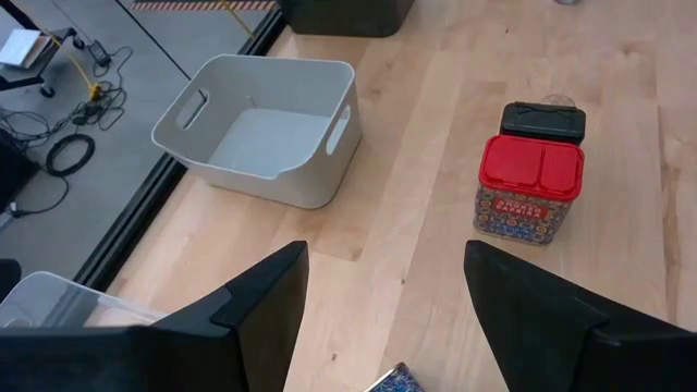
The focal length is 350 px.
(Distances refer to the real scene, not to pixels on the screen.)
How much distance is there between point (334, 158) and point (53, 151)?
241.9 centimetres

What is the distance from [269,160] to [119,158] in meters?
1.856

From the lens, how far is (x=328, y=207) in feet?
1.189

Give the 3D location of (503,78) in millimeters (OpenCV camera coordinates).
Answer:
(174, -138, 401)

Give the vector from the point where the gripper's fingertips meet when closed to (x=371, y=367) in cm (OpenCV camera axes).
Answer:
(0.6, 11.2, 16.5)

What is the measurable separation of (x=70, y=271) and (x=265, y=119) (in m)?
1.612

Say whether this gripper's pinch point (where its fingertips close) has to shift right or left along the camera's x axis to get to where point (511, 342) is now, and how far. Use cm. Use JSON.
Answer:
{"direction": "right", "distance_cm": 2.7}

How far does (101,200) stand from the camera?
5.637 feet

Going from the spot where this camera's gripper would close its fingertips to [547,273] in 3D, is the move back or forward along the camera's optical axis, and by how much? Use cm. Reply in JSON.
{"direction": "back", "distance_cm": 2.9}

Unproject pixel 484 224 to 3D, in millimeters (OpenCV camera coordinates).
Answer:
(113, 22, 301)

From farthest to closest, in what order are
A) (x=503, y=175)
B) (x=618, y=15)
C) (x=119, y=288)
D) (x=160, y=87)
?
1. (x=160, y=87)
2. (x=618, y=15)
3. (x=119, y=288)
4. (x=503, y=175)

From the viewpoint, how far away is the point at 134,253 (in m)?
0.390

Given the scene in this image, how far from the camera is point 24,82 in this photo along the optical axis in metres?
2.242

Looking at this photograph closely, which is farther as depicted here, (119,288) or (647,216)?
(119,288)

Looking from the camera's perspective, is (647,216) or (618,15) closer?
(647,216)

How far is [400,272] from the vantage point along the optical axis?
0.310 m

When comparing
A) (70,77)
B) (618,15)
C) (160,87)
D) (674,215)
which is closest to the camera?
(674,215)

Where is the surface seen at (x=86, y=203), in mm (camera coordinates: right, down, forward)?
(-1320, 19, 1737)

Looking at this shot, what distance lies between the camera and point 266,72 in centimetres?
40.4

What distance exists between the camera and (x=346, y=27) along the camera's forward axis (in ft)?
1.623

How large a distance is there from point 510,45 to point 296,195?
0.320m

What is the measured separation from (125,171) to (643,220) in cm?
206.8

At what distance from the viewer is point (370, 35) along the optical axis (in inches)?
19.34

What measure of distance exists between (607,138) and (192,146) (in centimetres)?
43.4

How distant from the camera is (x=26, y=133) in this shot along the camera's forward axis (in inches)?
86.38

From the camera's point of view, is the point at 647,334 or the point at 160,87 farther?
the point at 160,87

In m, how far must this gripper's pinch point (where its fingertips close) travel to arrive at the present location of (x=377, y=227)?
0.229
